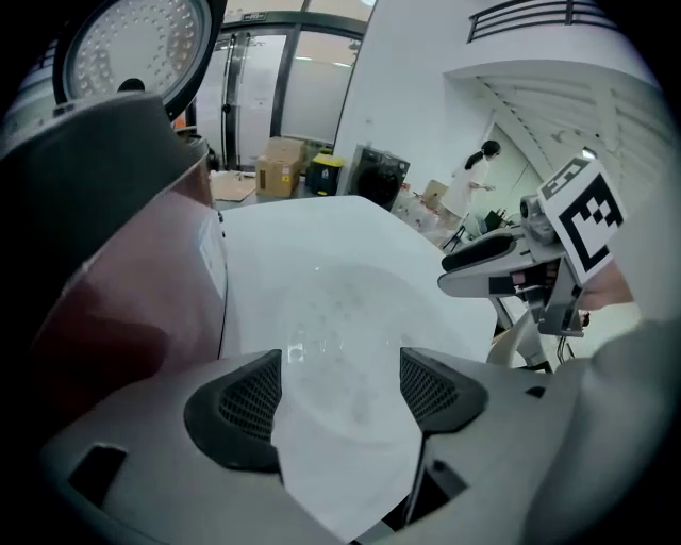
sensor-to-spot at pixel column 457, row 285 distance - 14.8cm
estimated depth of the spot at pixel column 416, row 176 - 232.3cm
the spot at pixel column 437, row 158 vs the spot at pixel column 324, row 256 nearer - the spot at pixel column 324, row 256
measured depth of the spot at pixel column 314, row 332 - 19.6cm
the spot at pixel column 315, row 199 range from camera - 46.3cm
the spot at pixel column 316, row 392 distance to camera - 14.8cm
